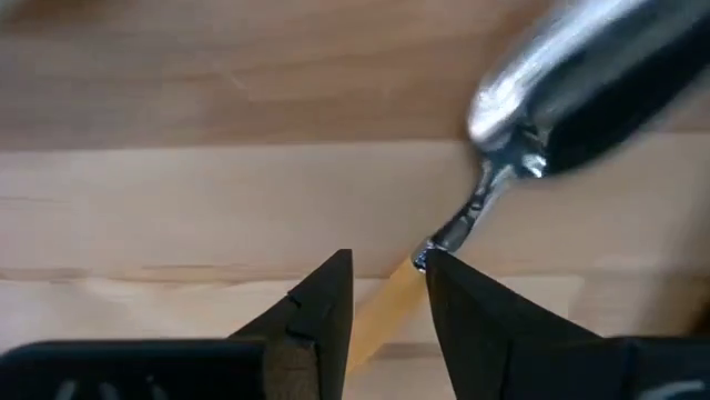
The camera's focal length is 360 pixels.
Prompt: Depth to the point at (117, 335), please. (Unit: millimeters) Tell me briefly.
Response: The z-distance from the camera to the point at (117, 335) is 141 mm.

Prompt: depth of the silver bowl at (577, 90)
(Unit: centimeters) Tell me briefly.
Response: From the lens, the silver bowl at (577, 90) is about 8.9 cm away.

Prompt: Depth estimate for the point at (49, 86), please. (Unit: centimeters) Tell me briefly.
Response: From where the picture was taken, the point at (49, 86) is about 8.9 cm away.

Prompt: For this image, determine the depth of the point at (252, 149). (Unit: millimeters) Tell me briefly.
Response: The point at (252, 149) is at a depth of 98 mm.

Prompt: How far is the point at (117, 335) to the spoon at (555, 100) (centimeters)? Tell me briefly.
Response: The real-world distance between the point at (117, 335) and the spoon at (555, 100) is approximately 17.3 cm.

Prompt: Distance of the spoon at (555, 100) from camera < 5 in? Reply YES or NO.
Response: YES

